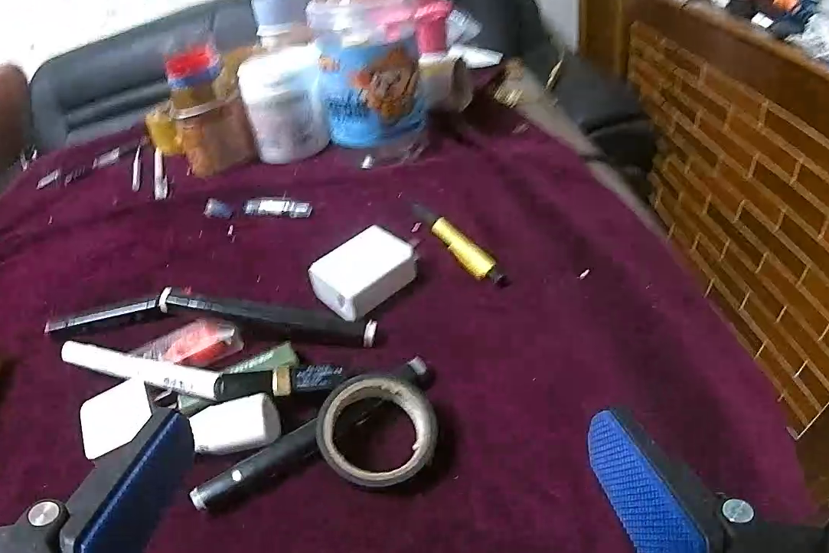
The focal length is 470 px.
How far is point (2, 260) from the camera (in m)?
0.429
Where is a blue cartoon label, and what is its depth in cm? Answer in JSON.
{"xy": [368, 87], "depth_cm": 39.2}
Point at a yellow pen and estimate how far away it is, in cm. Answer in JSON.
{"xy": [479, 263], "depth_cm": 31.9}
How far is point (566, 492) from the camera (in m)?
0.200
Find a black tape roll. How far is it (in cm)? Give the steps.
Position in the image: (364, 387)
Endpoints: (335, 389), (418, 472)
Size in the image = √((418 − 335)² + (472 − 389)²) = 117 px
Real size ≈ 5.7 cm
Distance from the camera = focal length × real size / size in the image = 470 × 5.7 / 117 = 22.9 cm
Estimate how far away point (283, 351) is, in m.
0.277
